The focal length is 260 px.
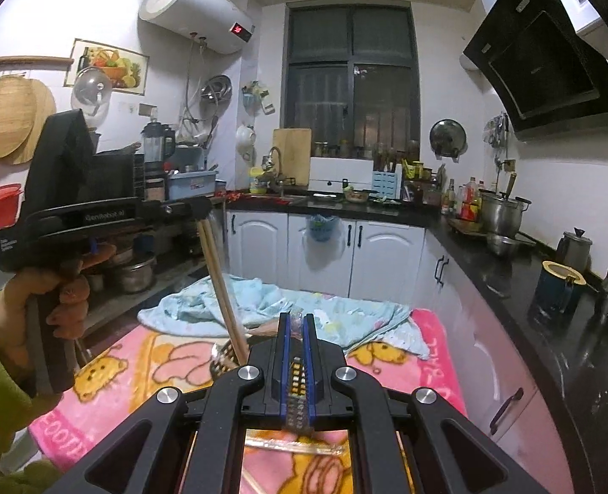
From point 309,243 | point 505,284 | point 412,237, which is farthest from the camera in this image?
point 309,243

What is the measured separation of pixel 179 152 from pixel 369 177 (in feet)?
4.42

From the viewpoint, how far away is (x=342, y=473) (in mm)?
269

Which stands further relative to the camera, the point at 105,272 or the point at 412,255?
the point at 412,255

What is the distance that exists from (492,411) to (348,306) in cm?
50.3

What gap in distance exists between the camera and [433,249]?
119.5 centimetres

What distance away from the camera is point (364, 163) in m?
1.89

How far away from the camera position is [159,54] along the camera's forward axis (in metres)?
1.15

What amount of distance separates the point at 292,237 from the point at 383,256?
565mm

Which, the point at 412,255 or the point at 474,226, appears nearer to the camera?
the point at 474,226

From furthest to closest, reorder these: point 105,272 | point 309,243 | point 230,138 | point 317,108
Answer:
point 317,108 → point 230,138 → point 309,243 → point 105,272

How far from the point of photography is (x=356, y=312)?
0.71 meters

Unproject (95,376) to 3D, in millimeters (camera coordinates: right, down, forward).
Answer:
(-453, 279, 376)

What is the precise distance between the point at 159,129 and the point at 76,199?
3.782ft

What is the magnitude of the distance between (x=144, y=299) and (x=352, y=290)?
1183 mm

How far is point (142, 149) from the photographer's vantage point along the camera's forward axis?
3.332 feet

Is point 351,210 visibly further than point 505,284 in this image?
Yes

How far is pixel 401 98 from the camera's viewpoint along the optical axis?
69.09 inches

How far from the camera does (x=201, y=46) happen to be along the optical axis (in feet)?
4.27

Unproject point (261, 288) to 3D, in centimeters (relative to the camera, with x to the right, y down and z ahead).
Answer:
(-12.3, 11.9, 74.2)

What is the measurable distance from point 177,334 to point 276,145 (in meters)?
1.76

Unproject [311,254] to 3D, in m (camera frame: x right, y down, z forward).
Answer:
(0.044, 0.045, 1.600)

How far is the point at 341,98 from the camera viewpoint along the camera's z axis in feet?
6.37
